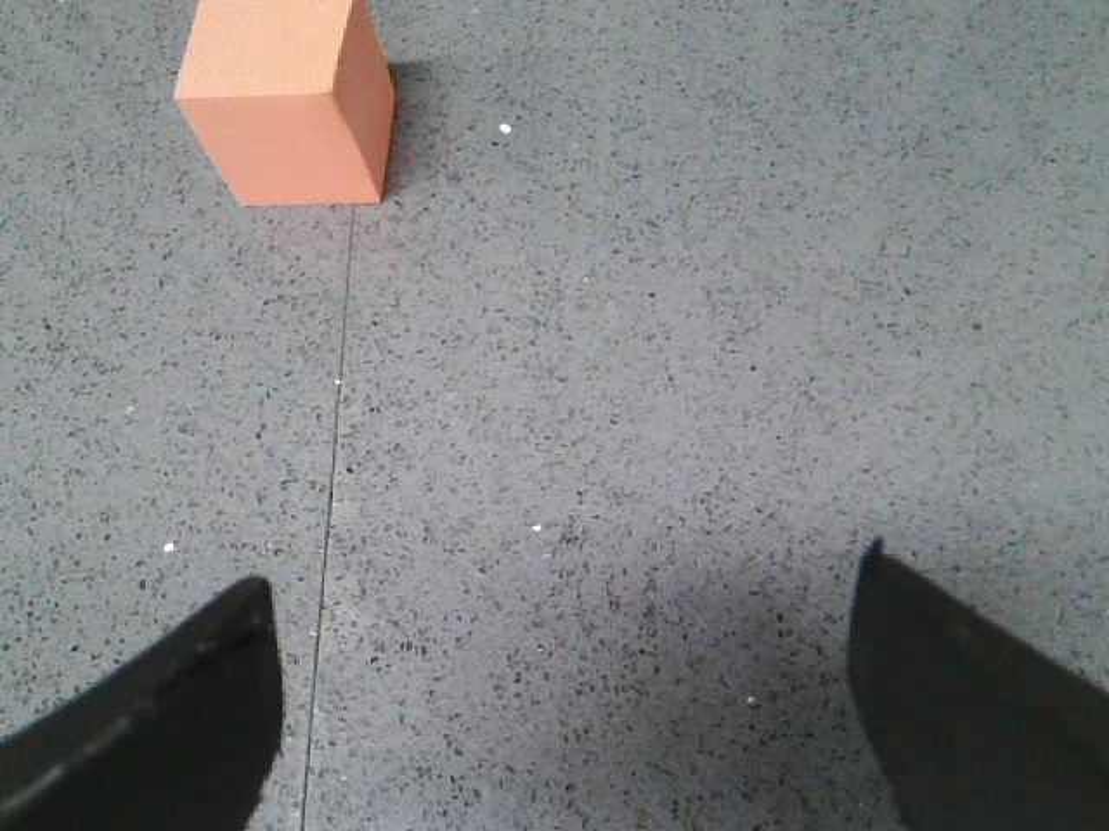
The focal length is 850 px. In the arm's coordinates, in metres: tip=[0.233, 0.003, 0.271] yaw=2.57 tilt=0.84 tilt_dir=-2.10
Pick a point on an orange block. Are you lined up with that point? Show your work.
Orange block: pixel (286, 101)
Where the gripper would land if it went straight down: (598, 746)
Error right in the image ≈ -0.101 m
Error up in the image ≈ 0.210 m
Image right, in the arm's axes = (cos(yaw), sin(yaw)) = (cos(2.57), sin(2.57)) = (-0.841, 0.541)
Image up, in the arm's axes = (-sin(yaw), cos(yaw)) = (-0.541, -0.841)
Move = error right × image right + error up × image up = -0.101 × (-0.841, 0.541) + 0.210 × (-0.541, -0.841) = (-0.029, -0.231) m
Goal = tip + move = (0.233, 0.003) + (-0.029, -0.231) = (0.204, -0.228) m
Distance to move = √((-0.029)² + (-0.231)²) = 0.233 m
Lined up (within 0.02 m)? 0.233 ≥ 0.02, so no
